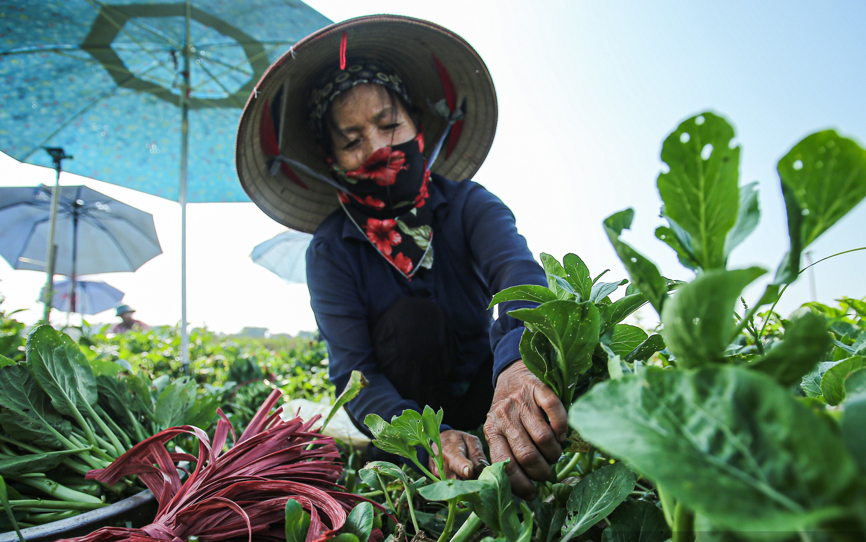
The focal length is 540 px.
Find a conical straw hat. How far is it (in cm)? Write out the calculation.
Pixel: (417, 79)
Edges: (235, 160), (482, 61)
Apparent size = √((482 - 235)² + (160 - 61)²) = 266 px
True size ≈ 43.0 cm
Depth = focal length · true size / apparent size = 540 · 43.0 / 266 = 87.3 cm
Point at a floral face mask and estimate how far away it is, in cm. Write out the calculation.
Pixel: (391, 204)
Edges: (379, 150), (410, 278)
Apparent size = √((410 - 379)² + (278 - 150)²) = 132 px
True size ≈ 19.1 cm
Depth = focal length · true size / apparent size = 540 · 19.1 / 132 = 78.1 cm
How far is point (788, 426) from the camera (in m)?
0.226
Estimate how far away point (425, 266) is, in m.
0.788
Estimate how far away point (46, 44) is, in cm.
131.6
